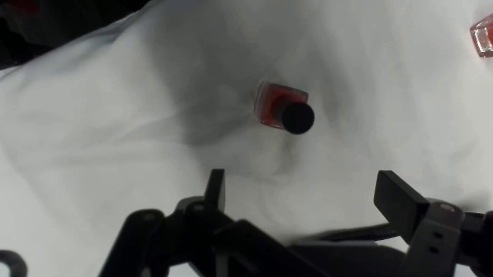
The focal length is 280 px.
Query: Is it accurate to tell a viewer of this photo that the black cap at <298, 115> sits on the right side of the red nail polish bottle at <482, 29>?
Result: no
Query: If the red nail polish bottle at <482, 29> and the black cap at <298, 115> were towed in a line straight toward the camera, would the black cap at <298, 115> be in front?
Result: yes
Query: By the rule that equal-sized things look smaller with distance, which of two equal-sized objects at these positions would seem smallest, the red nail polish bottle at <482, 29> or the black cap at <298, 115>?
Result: the red nail polish bottle
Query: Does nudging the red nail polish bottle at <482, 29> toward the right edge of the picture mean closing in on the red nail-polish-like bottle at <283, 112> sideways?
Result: no
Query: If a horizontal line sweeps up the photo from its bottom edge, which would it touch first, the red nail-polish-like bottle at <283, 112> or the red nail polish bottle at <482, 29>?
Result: the red nail-polish-like bottle
